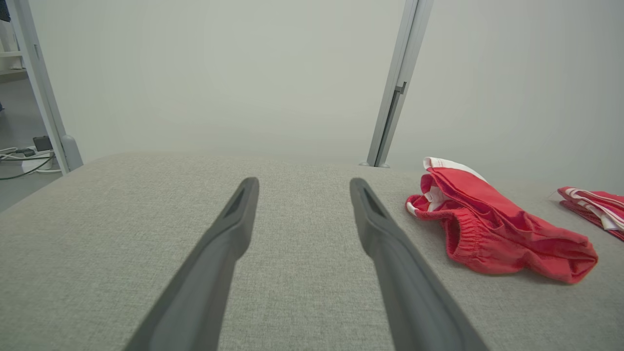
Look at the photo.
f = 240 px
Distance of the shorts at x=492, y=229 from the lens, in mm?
roughly 228 mm

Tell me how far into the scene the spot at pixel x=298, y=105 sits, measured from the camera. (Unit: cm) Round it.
roughly 71 cm

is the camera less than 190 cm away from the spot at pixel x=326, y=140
yes

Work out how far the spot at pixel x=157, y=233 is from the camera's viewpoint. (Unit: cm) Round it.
roughly 26 cm

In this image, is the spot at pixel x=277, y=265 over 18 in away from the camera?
no

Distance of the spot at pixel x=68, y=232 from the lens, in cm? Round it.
roughly 25 cm

